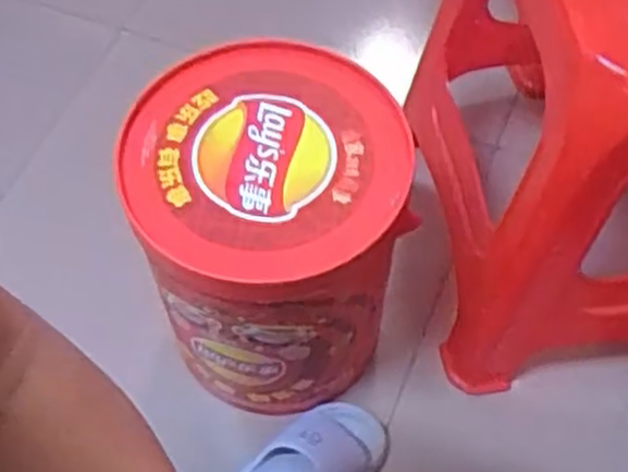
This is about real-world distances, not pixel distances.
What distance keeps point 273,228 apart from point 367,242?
79mm

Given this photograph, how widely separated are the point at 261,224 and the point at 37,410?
14.15 inches

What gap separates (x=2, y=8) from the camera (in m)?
1.413

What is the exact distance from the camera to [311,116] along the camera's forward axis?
728 millimetres

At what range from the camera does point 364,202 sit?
69.6 centimetres

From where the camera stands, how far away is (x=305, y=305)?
69.7 cm

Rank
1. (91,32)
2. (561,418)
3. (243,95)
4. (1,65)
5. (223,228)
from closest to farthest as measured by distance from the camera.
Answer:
(223,228) < (243,95) < (561,418) < (91,32) < (1,65)

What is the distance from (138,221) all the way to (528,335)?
456 millimetres

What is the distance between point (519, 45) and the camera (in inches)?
40.75

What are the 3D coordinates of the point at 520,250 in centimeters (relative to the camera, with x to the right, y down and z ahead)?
(20.6, 1.4, 82.8)

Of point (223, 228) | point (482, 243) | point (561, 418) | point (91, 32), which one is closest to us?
point (223, 228)

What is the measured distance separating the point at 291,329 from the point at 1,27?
3.426 ft

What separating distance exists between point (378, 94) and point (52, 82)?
903 mm

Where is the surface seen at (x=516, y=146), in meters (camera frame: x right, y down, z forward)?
(0.303, -0.134, 1.245)

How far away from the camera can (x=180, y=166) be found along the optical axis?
2.318 ft

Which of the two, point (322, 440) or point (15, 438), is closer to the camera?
point (15, 438)

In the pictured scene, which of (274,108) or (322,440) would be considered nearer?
(274,108)

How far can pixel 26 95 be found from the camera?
150.8 centimetres

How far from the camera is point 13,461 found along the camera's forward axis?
33.8 centimetres

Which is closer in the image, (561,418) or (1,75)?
(561,418)

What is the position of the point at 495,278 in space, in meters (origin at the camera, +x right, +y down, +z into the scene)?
(0.189, 0.044, 0.861)

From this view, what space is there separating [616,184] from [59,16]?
39.64 inches

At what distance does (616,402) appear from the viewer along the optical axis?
0.950 m
